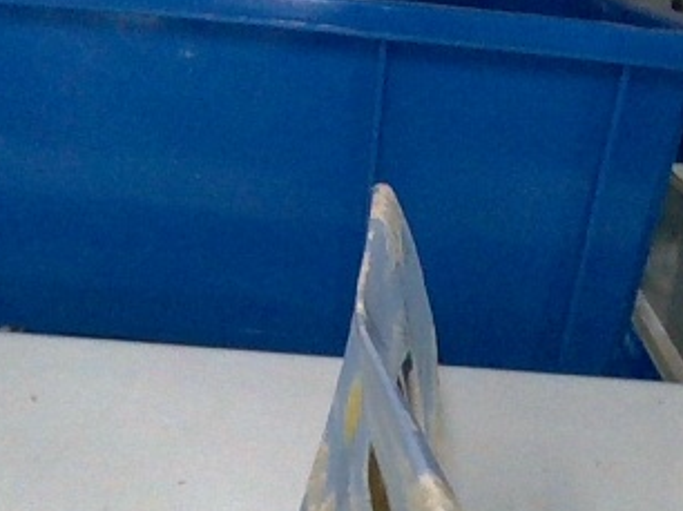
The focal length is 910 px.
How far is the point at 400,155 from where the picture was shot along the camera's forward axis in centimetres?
39.5

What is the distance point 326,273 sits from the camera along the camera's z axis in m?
0.418

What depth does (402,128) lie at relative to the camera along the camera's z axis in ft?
1.278

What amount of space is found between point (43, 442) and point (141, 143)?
0.475 ft

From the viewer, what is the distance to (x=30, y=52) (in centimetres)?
39.0

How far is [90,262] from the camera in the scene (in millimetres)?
425

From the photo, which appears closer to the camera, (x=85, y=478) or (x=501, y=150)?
(x=85, y=478)

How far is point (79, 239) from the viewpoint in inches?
16.59

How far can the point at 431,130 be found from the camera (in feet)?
1.277

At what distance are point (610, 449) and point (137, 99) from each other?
0.241m

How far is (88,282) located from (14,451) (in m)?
0.130

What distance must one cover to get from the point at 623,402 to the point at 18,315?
0.283 m

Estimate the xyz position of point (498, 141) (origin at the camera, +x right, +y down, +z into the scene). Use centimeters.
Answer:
(6.7, -4.8, 38.9)

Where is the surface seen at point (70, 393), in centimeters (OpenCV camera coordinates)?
(-10.3, 5.3, 33.8)

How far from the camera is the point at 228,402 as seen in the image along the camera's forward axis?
13.25 inches

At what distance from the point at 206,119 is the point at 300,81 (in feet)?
0.145

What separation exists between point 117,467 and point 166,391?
0.137 feet

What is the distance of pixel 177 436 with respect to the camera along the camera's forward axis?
32.1 centimetres

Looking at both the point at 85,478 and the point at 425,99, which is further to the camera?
the point at 425,99

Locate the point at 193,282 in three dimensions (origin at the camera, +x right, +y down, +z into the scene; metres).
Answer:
(-0.069, 0.013, 0.424)
